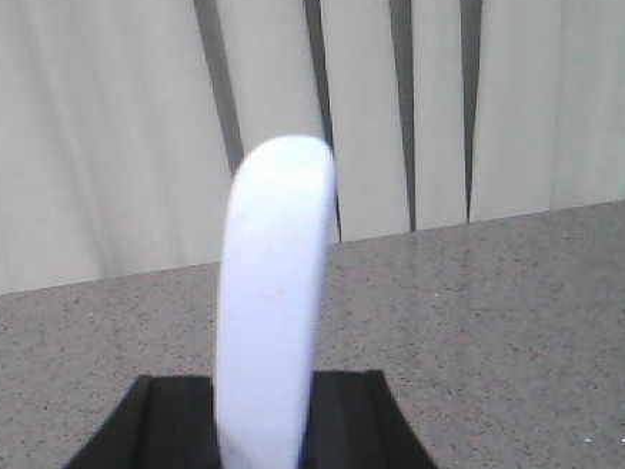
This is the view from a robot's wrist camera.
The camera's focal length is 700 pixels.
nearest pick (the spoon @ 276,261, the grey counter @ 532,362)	spoon
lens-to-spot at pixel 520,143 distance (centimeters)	75.8
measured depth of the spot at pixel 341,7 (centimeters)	65.3
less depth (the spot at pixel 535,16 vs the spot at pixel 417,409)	spot at pixel 417,409
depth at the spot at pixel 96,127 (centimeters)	71.0
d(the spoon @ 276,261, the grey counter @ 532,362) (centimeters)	54.5
